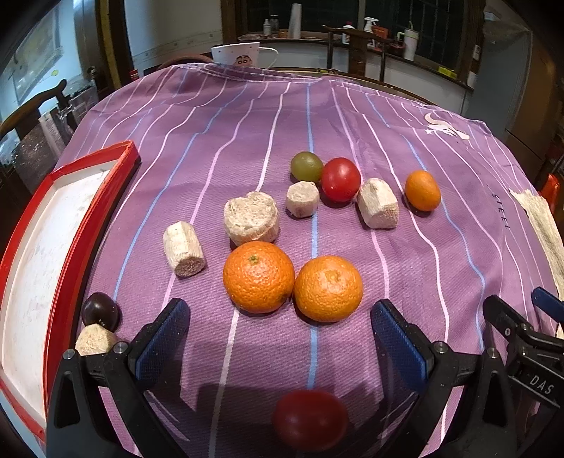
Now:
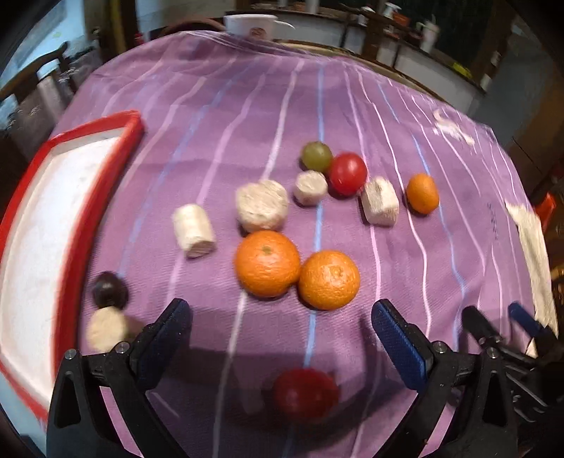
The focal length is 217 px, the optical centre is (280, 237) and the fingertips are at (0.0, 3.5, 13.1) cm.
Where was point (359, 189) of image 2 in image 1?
[354, 195]
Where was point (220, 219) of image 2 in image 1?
[211, 237]
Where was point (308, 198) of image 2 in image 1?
[301, 209]
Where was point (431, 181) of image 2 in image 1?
[429, 176]
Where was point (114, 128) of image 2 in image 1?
[111, 160]
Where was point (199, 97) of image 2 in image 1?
[191, 126]
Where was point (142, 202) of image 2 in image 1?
[136, 227]
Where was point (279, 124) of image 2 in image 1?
[269, 144]
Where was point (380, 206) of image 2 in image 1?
[377, 206]
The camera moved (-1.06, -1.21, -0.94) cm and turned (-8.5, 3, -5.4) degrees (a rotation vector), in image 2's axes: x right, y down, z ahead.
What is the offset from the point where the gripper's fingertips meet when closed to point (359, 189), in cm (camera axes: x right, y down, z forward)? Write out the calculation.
Match in image 1: (354, 195)
Lens distortion: small
With the camera's turn undone = (354, 195) rotated by (8.5, -3, 5.4) degrees = (349, 168)
Disparity in y = 168 − 189 = -21 px
Pixels from centre = 168 − 237 = -69 px
Depth = (focal length × move down − pixels from centre × move ahead) ÷ disparity = (217 × (-1.21) − (-69) × (-0.94)) ÷ (-21) = (-262.57 − 64.86) ÷ (-21) = -327.43 ÷ (-21) = 15.6 cm
Right of the camera ≈ 6.0 cm
Down from the camera ≈ -3.6 cm
From the fingertips = (right, down, depth) − fingertips = (6.0, -3.6, 15.6) − (0.0, 3.5, 13.1) = (6.0, -7.1, 2.5) cm
Would the fingertips close on that exact spot? no
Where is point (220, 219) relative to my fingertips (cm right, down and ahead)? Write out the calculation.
Match in image 1: (211, 237)
Lens distortion: small
With the camera's turn undone = (211, 237) rotated by (8.5, -3, 5.4) degrees = (199, 197)
Disparity in y = 197 − 219 = -22 px
Pixels from centre = 197 − 237 = -40 px
Depth = (focal length × move down − pixels from centre × move ahead) ÷ disparity = (217 × (-1.21) − (-40) × (-0.94)) ÷ (-22) = (-262.57 − 37.6) ÷ (-22) = -300.17 ÷ (-22) = 13.6 cm
Right of the camera = (x − centre x) × depth ÷ focal length = (220 − 280) × 13.6 ÷ 217 = -3.8 cm
Down from the camera = (y − centre y) × depth ÷ focal length = (219 − 237) × 13.6 ÷ 217 = -1.1 cm
From the fingertips = (right, down, depth) − fingertips = (-3.8, -1.1, 13.6) − (0.0, 3.5, 13.1) = (-3.8, -4.6, 0.5) cm
Would the fingertips close on that exact spot? no
